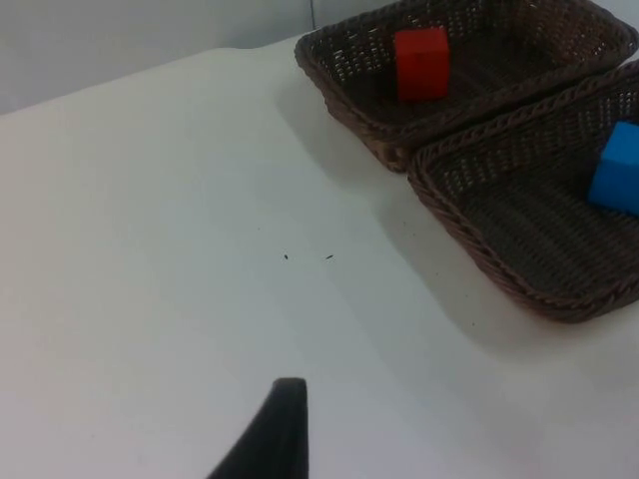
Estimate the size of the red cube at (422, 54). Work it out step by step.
Real size: about 6.8 cm
Opposite edges: (421, 29), (425, 99)
Size in the image = sqrt((425 - 421)^2 + (99 - 29)^2) = 70 px
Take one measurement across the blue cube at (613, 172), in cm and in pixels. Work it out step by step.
Real size: about 6.5 cm
Opposite edges: (613, 129), (613, 210)
Size in the image = 210 - 129 = 81 px
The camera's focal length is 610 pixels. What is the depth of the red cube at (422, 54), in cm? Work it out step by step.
Distance from the camera = focal length * real size / size in the image = 610 * 6.8 / 70 = 59.3 cm
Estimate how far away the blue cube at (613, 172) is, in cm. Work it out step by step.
Distance from the camera = focal length * real size / size in the image = 610 * 6.5 / 81 = 49.0 cm
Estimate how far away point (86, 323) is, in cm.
49.3
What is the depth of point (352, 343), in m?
0.460
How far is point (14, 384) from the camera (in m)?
0.461
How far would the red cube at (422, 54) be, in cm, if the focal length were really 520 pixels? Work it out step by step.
Distance from the camera = focal length * real size / size in the image = 520 * 6.8 / 70 = 50.5 cm
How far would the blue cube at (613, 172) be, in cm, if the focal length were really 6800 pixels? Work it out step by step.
Distance from the camera = focal length * real size / size in the image = 6800 * 6.5 / 81 = 545.7 cm
